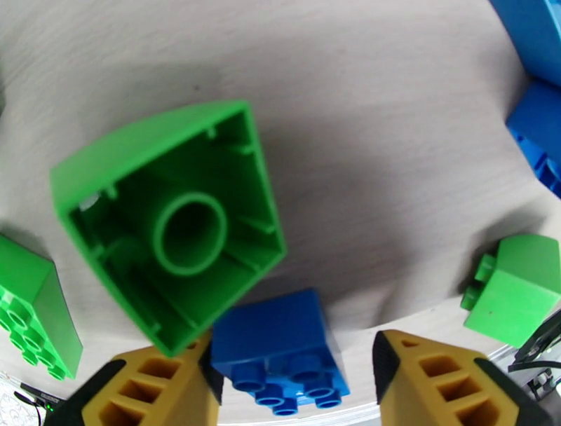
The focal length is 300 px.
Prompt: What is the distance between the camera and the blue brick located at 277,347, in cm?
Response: 6.5 centimetres

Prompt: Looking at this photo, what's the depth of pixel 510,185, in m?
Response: 0.069 metres

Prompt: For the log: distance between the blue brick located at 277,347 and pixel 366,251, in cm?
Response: 3.3 centimetres

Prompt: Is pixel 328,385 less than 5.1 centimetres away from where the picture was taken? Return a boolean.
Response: false

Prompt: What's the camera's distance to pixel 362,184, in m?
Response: 0.064 metres

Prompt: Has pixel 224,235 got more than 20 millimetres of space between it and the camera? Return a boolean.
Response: true

